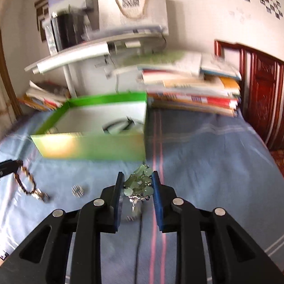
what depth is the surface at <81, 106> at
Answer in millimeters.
422
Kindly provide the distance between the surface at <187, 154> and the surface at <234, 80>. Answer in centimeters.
30.1
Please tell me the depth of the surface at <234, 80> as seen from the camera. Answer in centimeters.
33.5
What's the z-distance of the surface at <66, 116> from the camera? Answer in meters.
0.405
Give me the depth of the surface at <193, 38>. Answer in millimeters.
442
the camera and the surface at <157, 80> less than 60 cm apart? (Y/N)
Y
